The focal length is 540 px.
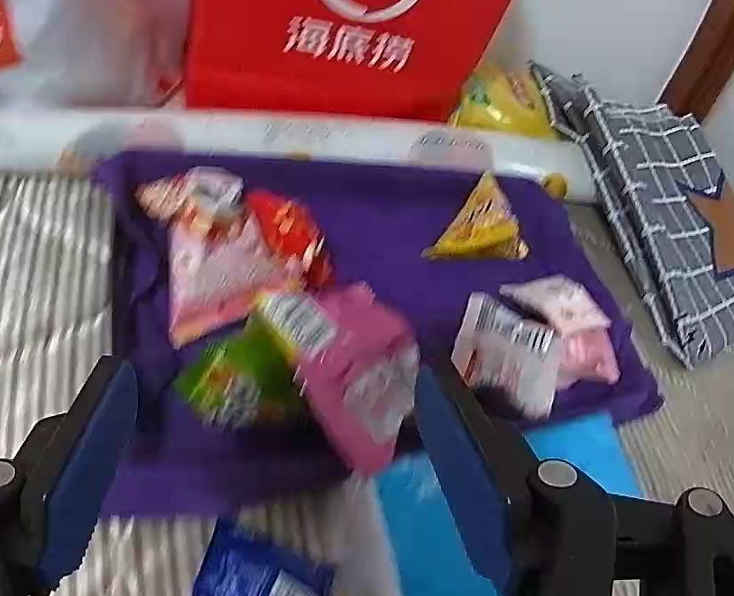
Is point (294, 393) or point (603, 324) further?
point (603, 324)

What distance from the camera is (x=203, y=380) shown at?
22.9 centimetres

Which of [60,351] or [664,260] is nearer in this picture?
[60,351]

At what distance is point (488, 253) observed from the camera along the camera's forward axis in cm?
38.6

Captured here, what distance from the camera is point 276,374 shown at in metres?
0.238

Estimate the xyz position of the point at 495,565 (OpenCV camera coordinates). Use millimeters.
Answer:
(21, 41, 74)

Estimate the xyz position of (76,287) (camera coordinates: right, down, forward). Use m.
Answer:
(-0.164, -0.003, 0.277)

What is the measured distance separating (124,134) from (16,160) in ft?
0.245

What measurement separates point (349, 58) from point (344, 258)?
15.1 cm

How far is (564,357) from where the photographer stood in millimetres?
340

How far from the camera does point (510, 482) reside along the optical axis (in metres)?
0.081

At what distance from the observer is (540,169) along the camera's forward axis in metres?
0.453

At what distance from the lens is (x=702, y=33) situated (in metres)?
0.596

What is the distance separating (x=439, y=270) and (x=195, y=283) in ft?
0.573

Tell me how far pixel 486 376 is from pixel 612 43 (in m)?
0.519

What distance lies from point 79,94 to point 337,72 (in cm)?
19.0

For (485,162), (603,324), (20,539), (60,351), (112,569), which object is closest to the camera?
(20,539)

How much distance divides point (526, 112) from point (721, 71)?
0.393 meters

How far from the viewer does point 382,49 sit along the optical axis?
1.222ft

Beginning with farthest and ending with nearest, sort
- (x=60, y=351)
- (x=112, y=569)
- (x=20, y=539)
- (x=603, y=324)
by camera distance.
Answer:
1. (x=603, y=324)
2. (x=60, y=351)
3. (x=112, y=569)
4. (x=20, y=539)

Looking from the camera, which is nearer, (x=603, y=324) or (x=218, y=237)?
(x=218, y=237)

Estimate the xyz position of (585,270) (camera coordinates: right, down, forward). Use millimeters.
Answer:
(168, -17, 392)

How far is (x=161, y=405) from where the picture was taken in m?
0.248
